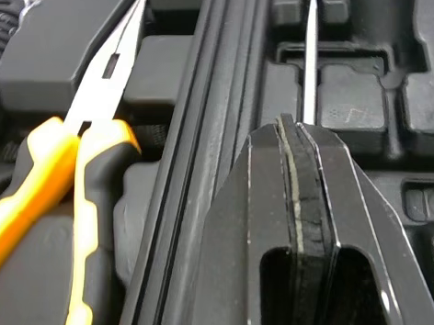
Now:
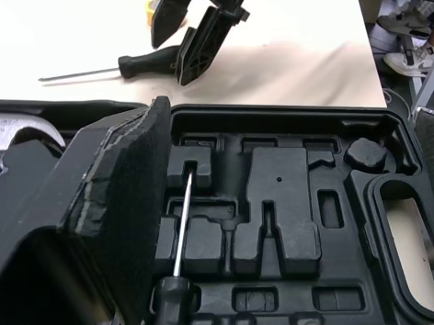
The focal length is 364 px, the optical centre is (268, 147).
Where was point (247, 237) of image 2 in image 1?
[431, 95]
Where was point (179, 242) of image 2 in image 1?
[307, 104]
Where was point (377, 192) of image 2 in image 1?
out of view
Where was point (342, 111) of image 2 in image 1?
out of view
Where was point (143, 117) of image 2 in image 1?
moved
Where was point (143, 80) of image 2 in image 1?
out of view
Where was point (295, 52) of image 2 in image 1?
out of view
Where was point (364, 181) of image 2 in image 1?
out of view
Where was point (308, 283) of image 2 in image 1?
out of view
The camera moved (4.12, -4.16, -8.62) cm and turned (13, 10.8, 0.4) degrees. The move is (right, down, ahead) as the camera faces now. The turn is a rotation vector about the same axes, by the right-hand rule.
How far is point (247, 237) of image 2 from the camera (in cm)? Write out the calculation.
In image 1: (431, 95)
Lens distortion: small
With the camera's turn undone = (431, 95) rotated by (-13, -10.8, -0.4) degrees = (353, 178)
Disparity in x = 353 − 247 = 106 px
Pixels from centre = 353 − 268 = 85 px
Depth = (focal length × move right − pixels from centre × move ahead) / disparity = (364 × 4.12 − 85 × (-8.62)) / 106 = (1499.68 − (-732.7)) / 106 = 2232.38 / 106 = 21.1 cm
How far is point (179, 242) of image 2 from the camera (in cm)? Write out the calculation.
In image 1: (307, 104)
Lens distortion: small
With the camera's turn undone = (307, 104) rotated by (-13, -10.8, -0.4) degrees = (238, 187)
Disparity in x = 238 − 179 = 59 px
Pixels from centre = 238 − 268 = -30 px
Depth = (focal length × move right − pixels from centre × move ahead) / disparity = (364 × 4.12 − (-30) × (-8.62)) / 59 = (1499.68 − 258.6) / 59 = 1241.08 / 59 = 21.0 cm
